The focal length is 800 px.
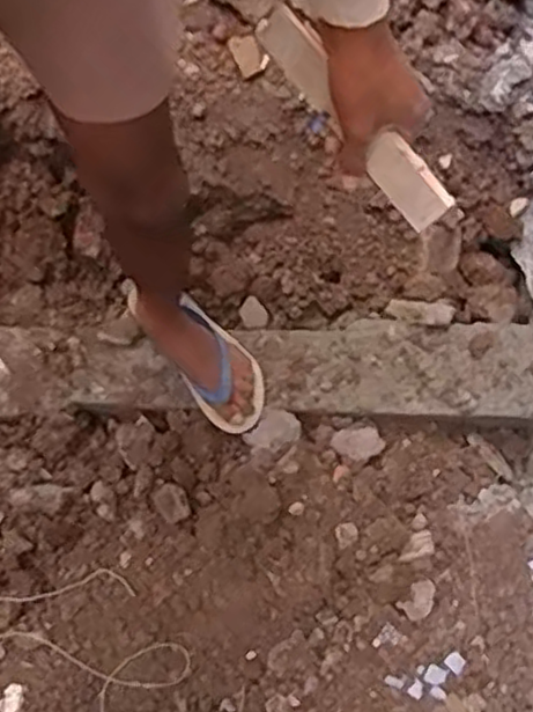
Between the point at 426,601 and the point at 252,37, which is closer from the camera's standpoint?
the point at 426,601

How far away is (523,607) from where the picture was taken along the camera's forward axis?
1037mm

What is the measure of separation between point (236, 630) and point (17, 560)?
330mm

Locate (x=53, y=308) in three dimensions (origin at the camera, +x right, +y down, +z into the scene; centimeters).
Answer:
(-32.1, -6.4, 129.4)

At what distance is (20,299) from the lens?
1.31m

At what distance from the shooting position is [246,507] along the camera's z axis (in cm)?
114.6

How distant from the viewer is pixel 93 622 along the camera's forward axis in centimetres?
114.9

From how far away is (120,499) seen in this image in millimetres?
1212

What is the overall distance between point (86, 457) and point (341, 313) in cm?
45.7

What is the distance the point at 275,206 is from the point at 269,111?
132mm

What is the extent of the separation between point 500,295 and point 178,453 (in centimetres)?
56.7

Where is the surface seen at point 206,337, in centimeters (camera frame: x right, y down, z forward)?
(-8.4, -2.1, 120.4)

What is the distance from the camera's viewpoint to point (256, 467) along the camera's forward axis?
3.860 ft

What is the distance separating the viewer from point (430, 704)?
3.352 feet

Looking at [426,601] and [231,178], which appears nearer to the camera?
[426,601]

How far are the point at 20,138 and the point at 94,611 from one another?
0.69m

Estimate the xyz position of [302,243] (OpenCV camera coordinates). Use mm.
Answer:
(60, -168, 1279)

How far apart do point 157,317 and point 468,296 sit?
0.49 m

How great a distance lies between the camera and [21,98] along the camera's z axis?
1237 millimetres

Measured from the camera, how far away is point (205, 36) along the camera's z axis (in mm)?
1205
